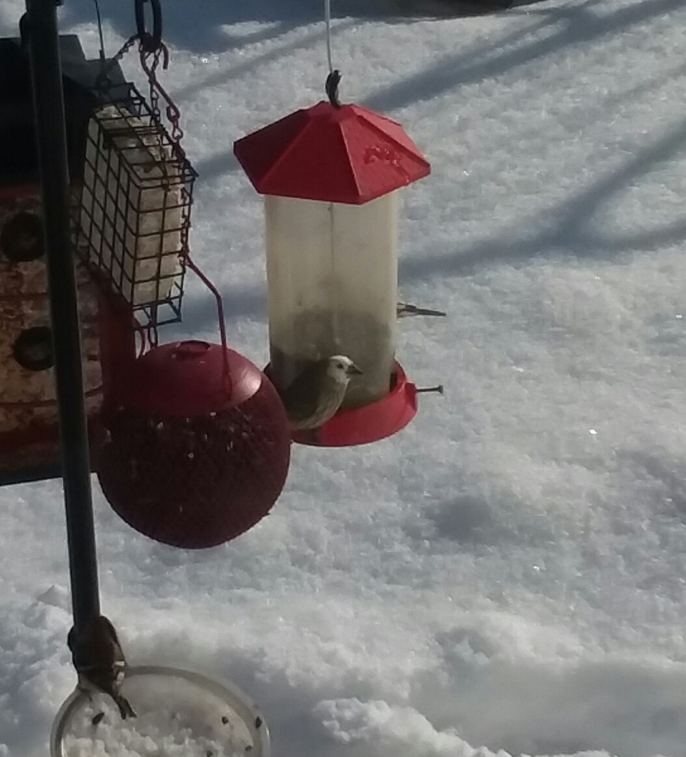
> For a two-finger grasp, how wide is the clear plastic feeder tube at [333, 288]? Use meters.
0.107 meters, roughly.
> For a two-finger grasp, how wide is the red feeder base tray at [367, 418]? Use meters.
0.108 meters, roughly.
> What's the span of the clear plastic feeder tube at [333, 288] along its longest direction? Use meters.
It's about 0.172 meters long.
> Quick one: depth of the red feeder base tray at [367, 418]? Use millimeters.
1592 millimeters, roughly.
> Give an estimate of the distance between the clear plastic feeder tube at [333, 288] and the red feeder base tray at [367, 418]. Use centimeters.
Roughly 12.0 centimeters in a straight line.
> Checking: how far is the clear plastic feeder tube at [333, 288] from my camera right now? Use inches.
64.4 inches or so.
